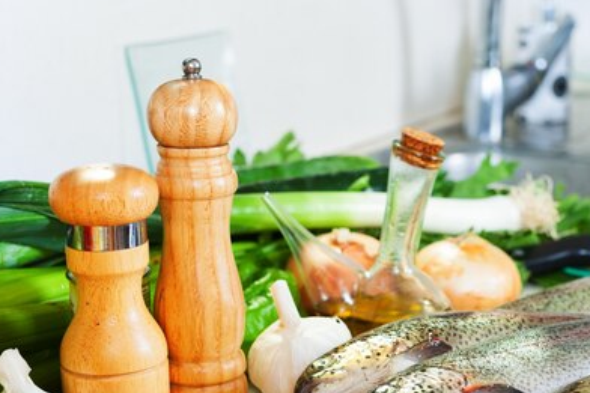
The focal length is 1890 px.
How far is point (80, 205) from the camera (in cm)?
115.5
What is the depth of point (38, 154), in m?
1.577
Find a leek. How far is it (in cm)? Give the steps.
Pixel: (437, 213)
Opposite edges: (232, 213), (554, 210)
Size in pixels = sqrt((554 - 232)^2 + (213 - 210)^2) = 322 px
Physical size ≈ 26.4 cm
Depth = focal length * physical size / size in pixels = 1890 * 26.4 / 322 = 155.0 cm
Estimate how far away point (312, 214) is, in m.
1.471
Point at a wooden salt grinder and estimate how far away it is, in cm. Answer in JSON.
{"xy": [199, 252], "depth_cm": 122.6}
